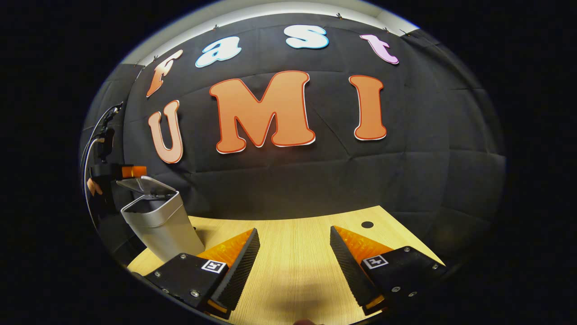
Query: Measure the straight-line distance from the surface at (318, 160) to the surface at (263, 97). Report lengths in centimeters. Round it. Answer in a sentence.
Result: The distance of the surface at (318, 160) from the surface at (263, 97) is about 34 cm.
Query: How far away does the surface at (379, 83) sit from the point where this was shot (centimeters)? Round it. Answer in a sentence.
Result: The distance from the camera to the surface at (379, 83) is 45 cm.
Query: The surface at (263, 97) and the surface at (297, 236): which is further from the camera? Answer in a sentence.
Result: Of the surface at (263, 97) and the surface at (297, 236), the more remote from the camera is the surface at (297, 236).
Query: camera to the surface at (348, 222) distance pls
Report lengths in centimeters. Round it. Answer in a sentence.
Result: In this image, the depth of the surface at (348, 222) is roughly 60 cm.
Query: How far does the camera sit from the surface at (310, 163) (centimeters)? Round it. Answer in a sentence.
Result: The estimated depth of the surface at (310, 163) from the camera is 55 cm.
